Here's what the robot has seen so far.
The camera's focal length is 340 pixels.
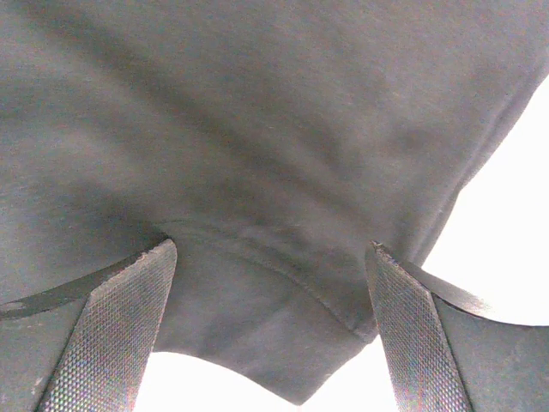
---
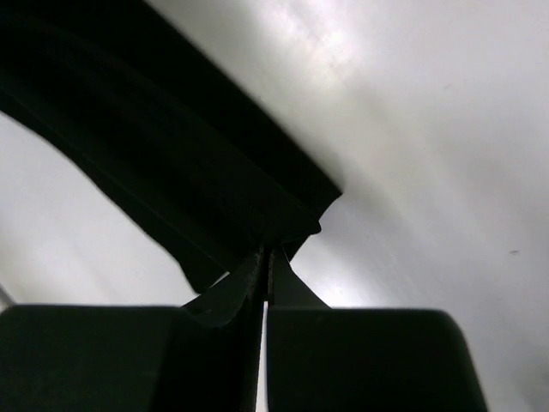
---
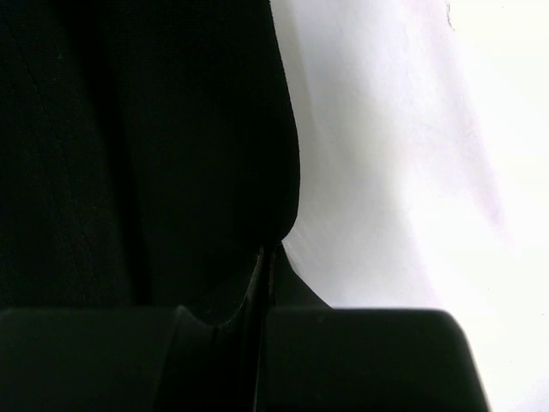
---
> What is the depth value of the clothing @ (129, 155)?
122mm
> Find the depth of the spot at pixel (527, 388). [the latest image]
245mm
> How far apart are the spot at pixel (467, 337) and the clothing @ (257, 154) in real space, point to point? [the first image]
112mm
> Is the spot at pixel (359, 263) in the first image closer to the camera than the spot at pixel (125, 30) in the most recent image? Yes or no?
no
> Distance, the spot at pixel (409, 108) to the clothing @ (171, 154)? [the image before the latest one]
174mm
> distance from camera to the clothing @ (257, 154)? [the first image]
154mm
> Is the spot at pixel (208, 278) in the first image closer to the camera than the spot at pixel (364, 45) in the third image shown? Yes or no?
no
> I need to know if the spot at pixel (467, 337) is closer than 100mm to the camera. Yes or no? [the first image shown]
yes
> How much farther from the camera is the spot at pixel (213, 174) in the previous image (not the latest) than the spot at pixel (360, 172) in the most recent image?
113mm
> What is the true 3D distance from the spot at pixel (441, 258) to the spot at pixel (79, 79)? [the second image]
309mm
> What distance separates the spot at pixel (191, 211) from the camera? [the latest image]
133mm
